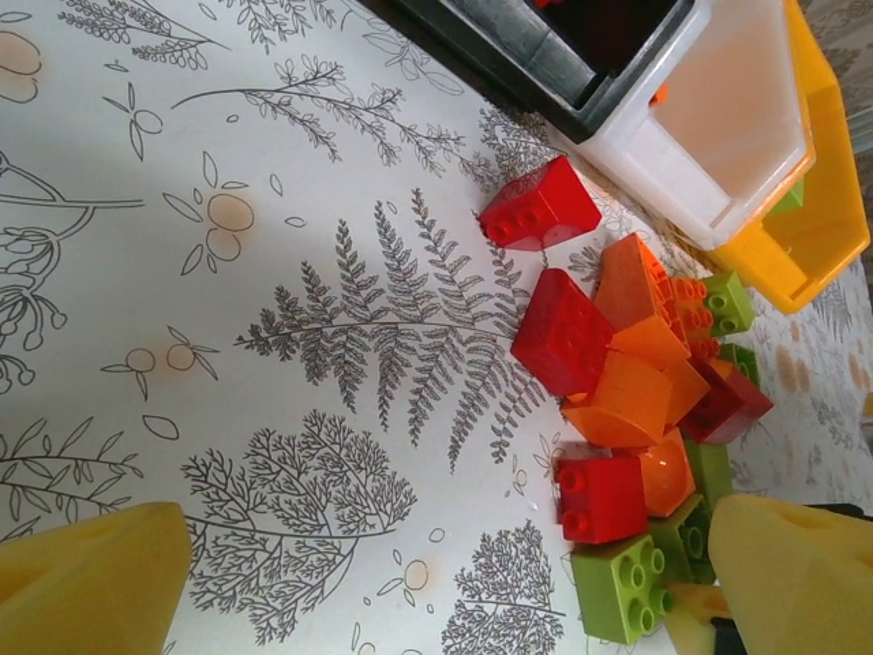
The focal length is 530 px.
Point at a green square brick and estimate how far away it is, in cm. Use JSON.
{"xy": [622, 594], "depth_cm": 19.8}
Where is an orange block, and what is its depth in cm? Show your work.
Position in the image: (622, 415)
Opposite edges: (593, 443), (657, 371)
Apparent size = sqrt((657 - 593)**2 + (443 - 371)**2) = 96 px
Physical size ~ 4.1 cm
Depth = focal length * physical size / apparent size = 530 * 4.1 / 96 = 22.6 cm
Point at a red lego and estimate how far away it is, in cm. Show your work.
Position in the image: (543, 208)
Opposite edges: (489, 238), (585, 188)
Apparent size = sqrt((585 - 489)**2 + (238 - 188)**2) = 108 px
Physical size ~ 4.3 cm
Depth = focal length * physical size / apparent size = 530 * 4.3 / 108 = 21.1 cm
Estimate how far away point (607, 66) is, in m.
0.219
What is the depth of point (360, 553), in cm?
15.4
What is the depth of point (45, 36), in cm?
12.8
